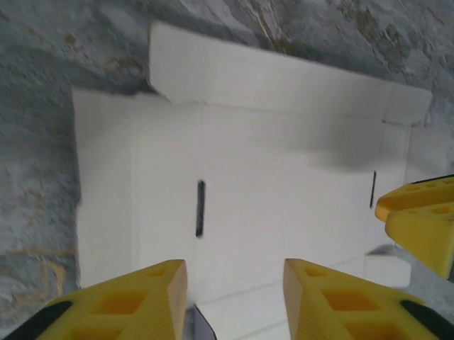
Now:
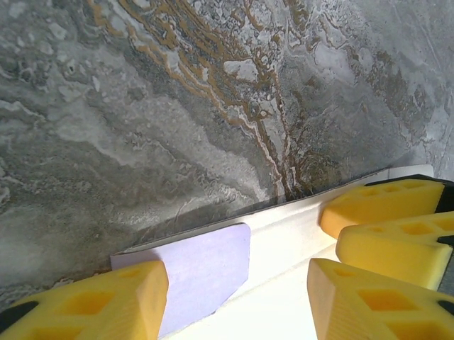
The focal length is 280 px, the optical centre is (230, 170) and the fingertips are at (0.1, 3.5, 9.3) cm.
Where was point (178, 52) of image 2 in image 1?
out of view
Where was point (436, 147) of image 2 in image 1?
[420, 84]
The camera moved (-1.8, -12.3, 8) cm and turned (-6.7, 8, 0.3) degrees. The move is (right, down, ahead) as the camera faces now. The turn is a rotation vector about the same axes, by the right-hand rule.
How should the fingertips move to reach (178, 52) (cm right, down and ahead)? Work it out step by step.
In image 1: out of view, so can't triangulate
Depth ≈ 8.9 cm
Right of the camera = (x - centre x) · depth / focal length = (178 - 230) · 8.9 / 280 = -1.7 cm
Down from the camera = (y - centre y) · depth / focal length = (52 - 170) · 8.9 / 280 = -3.8 cm
Offset = (right, down, depth) - fingertips = (-1.7, -3.8, 8.9) - (0.1, 3.5, 9.3) = (-1.8, -7.3, -0.4) cm
Is that point where the fingertips would close? no
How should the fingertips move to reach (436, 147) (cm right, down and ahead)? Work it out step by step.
In image 1: (420, 84)
Lens distortion: small
Without the rotation = (420, 84) rotated by (6.7, -8, -0.3) degrees = (373, 54)
Parallax in y = 54 - 147 = -93 px
Pixels from centre = 54 - 170 = -116 px
Depth = (focal length · move down - pixels from centre · move ahead) / parallax = (280 · (-12.3) - (-116) · 8) / (-93) = (-3444 - (-928)) / (-93) = -2516 / (-93) = 27.1 cm
Right of the camera ≈ 20.3 cm
Down from the camera ≈ -2.2 cm
Offset = (right, down, depth) - fingertips = (20.3, -2.2, 27.1) - (0.1, 3.5, 9.3) = (20.2, -5.7, 17.8) cm
Is that point where the fingertips would close? no
